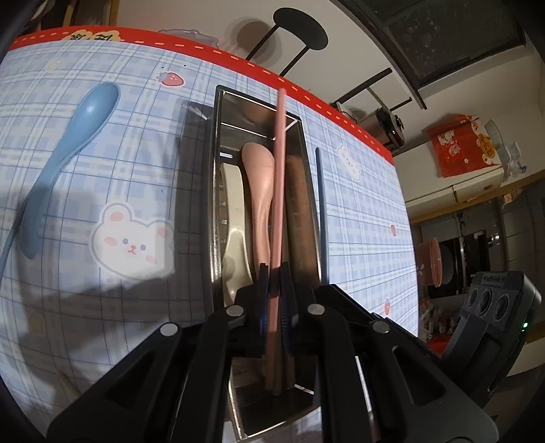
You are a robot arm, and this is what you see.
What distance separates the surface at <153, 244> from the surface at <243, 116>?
143 millimetres
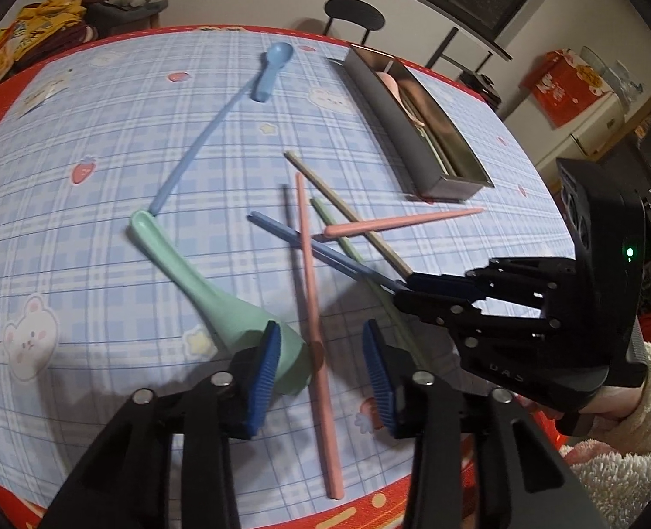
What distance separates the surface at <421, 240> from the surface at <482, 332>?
117 millimetres
